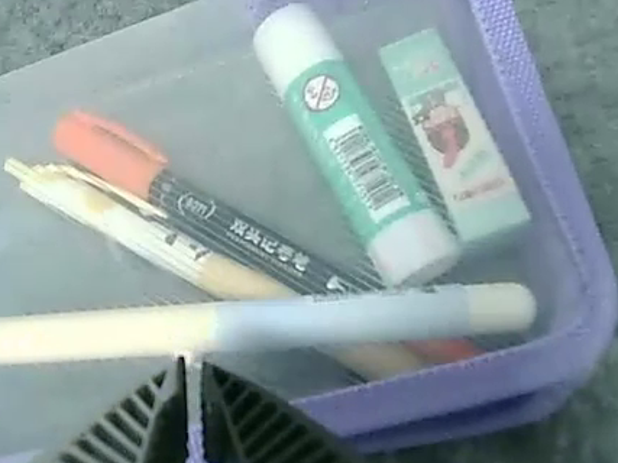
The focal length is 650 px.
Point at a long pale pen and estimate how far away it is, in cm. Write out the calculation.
Pixel: (226, 324)
Endpoints: (234, 301), (237, 350)
Size in pixels = √((237 - 234)² + (350 - 301)²) = 49 px
Physical size ≈ 1.1 cm
Distance from the camera = focal length · physical size / size in pixels = 650 · 1.1 / 49 = 14.6 cm
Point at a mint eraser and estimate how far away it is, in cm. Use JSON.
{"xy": [452, 135], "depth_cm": 16.8}
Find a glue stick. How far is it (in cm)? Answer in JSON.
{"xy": [349, 141], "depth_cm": 16.7}
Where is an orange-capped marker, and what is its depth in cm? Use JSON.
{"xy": [197, 219], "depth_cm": 18.4}
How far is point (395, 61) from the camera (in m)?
0.183
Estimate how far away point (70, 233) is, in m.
0.193
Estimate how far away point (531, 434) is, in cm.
14.6
